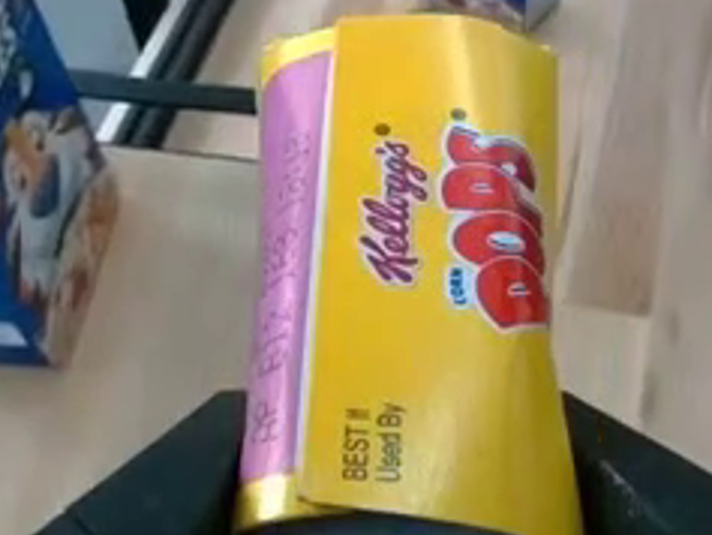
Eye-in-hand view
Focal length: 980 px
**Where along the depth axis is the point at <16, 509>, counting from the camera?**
27.1 cm or so.

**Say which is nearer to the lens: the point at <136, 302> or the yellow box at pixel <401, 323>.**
I'd say the yellow box at pixel <401, 323>.

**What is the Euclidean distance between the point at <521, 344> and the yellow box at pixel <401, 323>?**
My estimate is 1.1 cm.

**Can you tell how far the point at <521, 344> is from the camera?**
The camera is 8.8 cm from the point at <521, 344>.

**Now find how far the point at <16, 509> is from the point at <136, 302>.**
Roughly 7.4 cm in a straight line.

